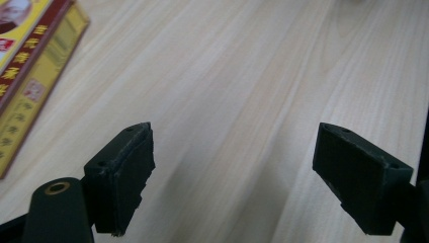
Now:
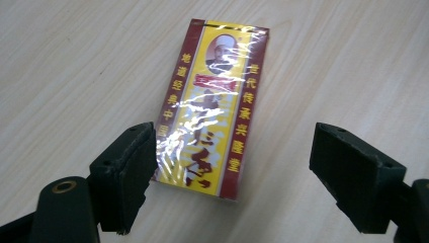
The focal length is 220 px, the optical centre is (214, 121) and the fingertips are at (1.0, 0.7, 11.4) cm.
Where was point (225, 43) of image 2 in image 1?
[17, 4]
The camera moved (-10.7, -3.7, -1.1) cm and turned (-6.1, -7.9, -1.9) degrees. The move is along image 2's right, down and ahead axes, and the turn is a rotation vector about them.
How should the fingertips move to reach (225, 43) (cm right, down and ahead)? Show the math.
Same point in image 1: (17, 4)
Lens distortion: small
With the camera's turn undone = (17, 4) rotated by (6.1, 7.9, 1.9) degrees = (60, -19)
Shift in x = 60 - 225 = -165 px
Pixels from centre = 60 - 214 = -154 px
Depth = (focal length × move right - pixels from centre × move ahead) / shift = (220 × (-10.7) - (-154) × (-1.1)) / (-165) = (-2354 - 169.4) / (-165) = -2523.4 / (-165) = 15.3 cm
Right of the camera = (x - centre x) × depth / focal length = (225 - 214) × 15.3 / 220 = 0.8 cm
Down from the camera = (y - centre y) × depth / focal length = (43 - 121) × 15.3 / 220 = -5.4 cm
Offset = (right, down, depth) - fingertips = (0.8, -5.4, 15.3) - (1.0, 0.7, 11.4) = (-0.2, -6.1, 3.9) cm
Would the fingertips close on that exact spot? no
